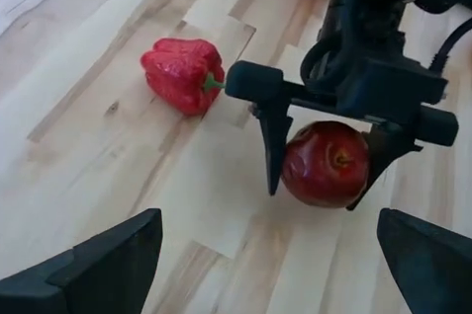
Does the fruit at pixel (325, 168) measure less than 4 inches from side to side?
A: No B: Yes
=> B
